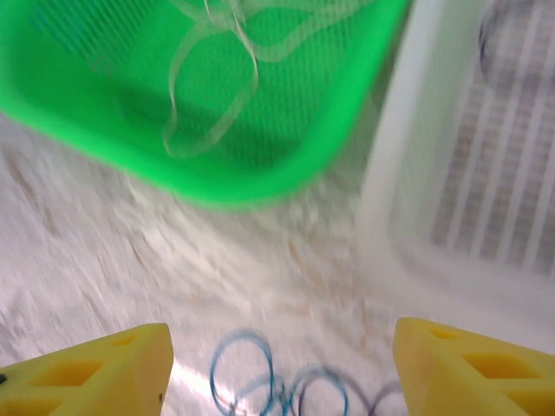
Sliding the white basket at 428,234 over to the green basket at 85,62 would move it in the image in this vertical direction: up.
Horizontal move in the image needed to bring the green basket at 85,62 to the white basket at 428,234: right.
